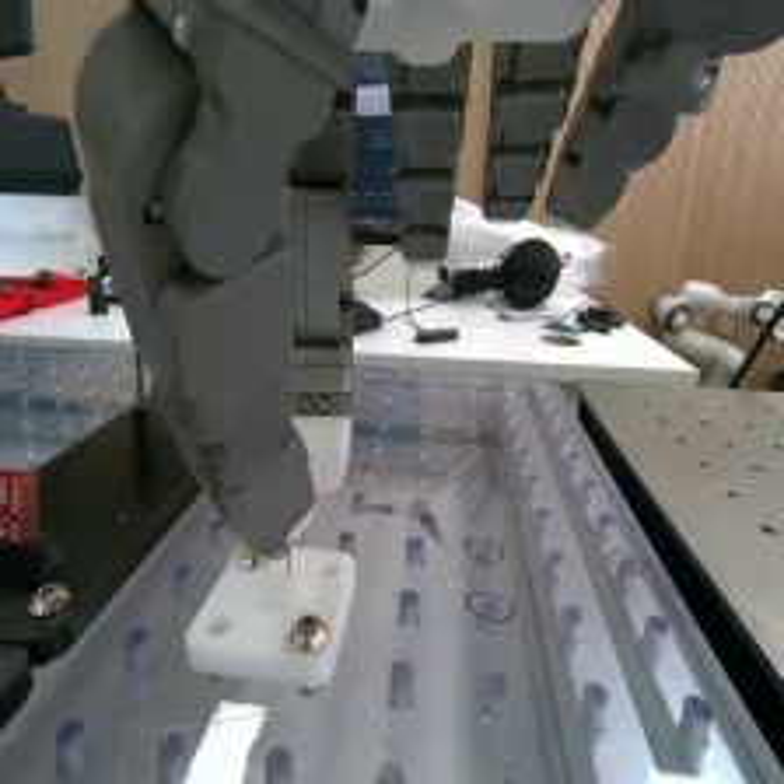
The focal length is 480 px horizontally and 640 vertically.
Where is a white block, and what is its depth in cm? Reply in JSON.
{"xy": [334, 582], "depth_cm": 14.6}
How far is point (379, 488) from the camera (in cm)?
20.9
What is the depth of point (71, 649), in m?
0.13
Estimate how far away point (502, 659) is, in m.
0.13
